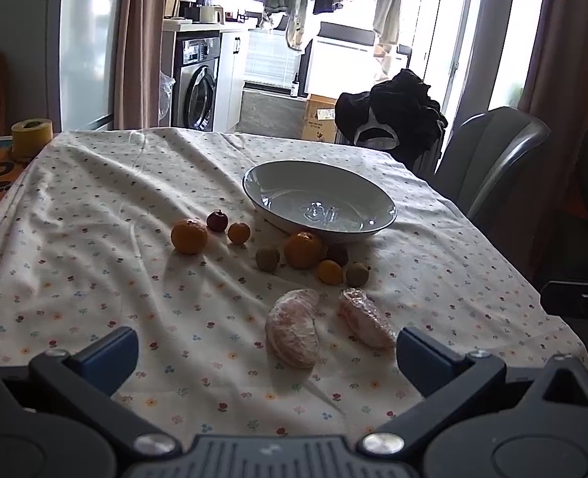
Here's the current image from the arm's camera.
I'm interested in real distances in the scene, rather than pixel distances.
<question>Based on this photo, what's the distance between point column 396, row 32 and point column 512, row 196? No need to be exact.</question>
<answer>1295 mm</answer>
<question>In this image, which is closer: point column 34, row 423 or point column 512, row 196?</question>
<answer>point column 34, row 423</answer>
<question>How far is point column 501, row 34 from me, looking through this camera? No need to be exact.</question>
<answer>1215 mm</answer>
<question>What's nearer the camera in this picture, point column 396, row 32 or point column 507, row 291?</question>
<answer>point column 507, row 291</answer>
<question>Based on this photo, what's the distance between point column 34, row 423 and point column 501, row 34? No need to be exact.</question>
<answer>1668 mm</answer>
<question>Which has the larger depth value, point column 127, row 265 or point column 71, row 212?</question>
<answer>point column 71, row 212</answer>
